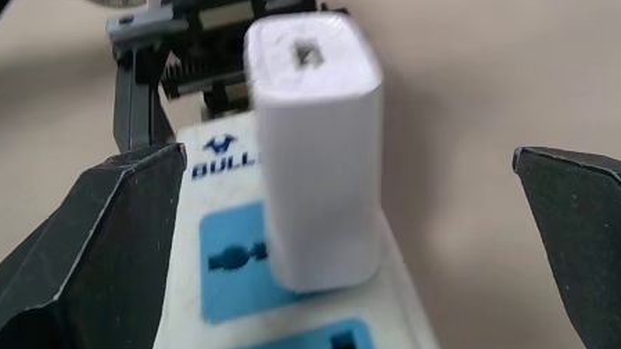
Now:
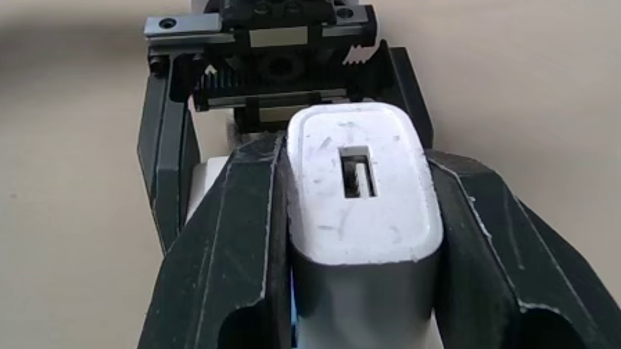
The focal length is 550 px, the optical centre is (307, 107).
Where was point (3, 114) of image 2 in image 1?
[2, 142]
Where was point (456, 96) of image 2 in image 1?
[413, 51]
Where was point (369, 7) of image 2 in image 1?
out of view
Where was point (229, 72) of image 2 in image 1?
[192, 60]
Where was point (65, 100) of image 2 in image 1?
[57, 120]
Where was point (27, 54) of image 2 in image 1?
[15, 89]
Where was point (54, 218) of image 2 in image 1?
hidden
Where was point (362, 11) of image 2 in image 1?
out of view
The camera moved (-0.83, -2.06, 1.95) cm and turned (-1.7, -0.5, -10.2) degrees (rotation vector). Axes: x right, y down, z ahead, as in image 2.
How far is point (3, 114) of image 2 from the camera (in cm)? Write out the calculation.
Same point in image 1: (2, 142)
Lens distortion: small
Corrected for the turn = (2, 142) rotated by (1.7, 0.5, 10.2) degrees = (8, 72)
Parallax in y = 72 − 114 = -42 px
Pixels from centre = 72 − 107 = -35 px
Depth = (focal length × move down − pixels from centre × move ahead) ÷ parallax = (550 × (-2.06) − (-35) × 1.95) ÷ (-42) = (-1133 − (-68.25)) ÷ (-42) = -1064.75 ÷ (-42) = 25.4 cm
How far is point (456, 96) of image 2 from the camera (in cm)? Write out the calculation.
Same point in image 1: (413, 51)
Lens distortion: small
Corrected for the turn = (413, 51) rotated by (1.7, 0.5, 10.2) degrees = (428, 55)
Parallax in y = 55 − 96 = -41 px
Pixels from centre = 55 − 107 = -52 px
Depth = (focal length × move down − pixels from centre × move ahead) ÷ parallax = (550 × (-2.06) − (-52) × 1.95) ÷ (-41) = (-1133 − (-101.4)) ÷ (-41) = -1031.6 ÷ (-41) = 25.2 cm
